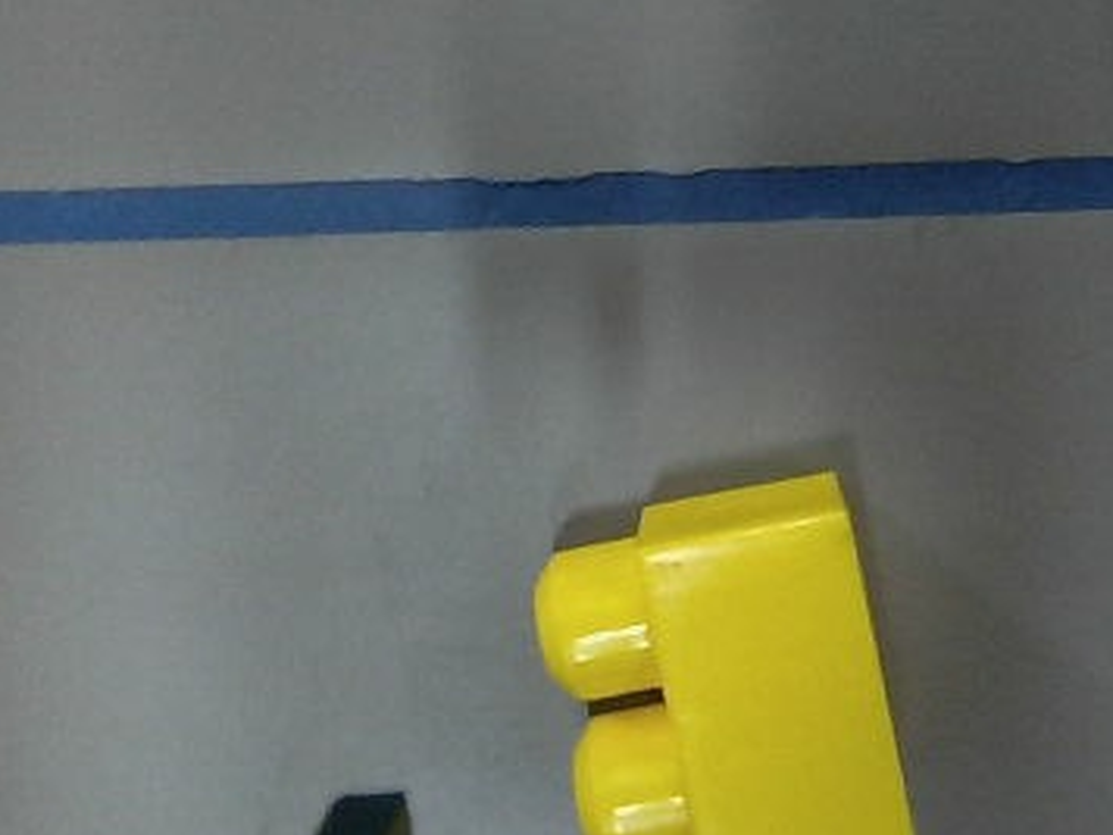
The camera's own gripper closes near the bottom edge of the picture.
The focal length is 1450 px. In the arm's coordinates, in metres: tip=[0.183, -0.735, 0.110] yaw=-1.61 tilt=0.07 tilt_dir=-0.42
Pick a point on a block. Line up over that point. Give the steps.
Block: pixel (739, 683)
Spot straight below the gripper: (817, 616)
Offset right in the image ≈ -0.013 m
Offset up in the image ≈ -0.012 m
Image right, in the arm's axes = (cos(yaw), sin(yaw)) = (cos(-1.61), sin(-1.61)) = (-0.039, -0.999)
Image up, in the arm's axes = (-sin(yaw), cos(yaw)) = (0.999, -0.039)
Move = offset right × image right + offset up × image up = -0.013 × (-0.039, -0.999) + (-0.012) × (0.999, -0.039) = (-0.011, 0.013) m
Goal = tip + move = (0.183, -0.735) + (-0.011, 0.013) = (0.172, -0.722) m
Distance to move = √((-0.011)² + 0.013²) = 0.017 m
Lined up before moving (within 0.02 m)? 0.017 < 0.02, so yes
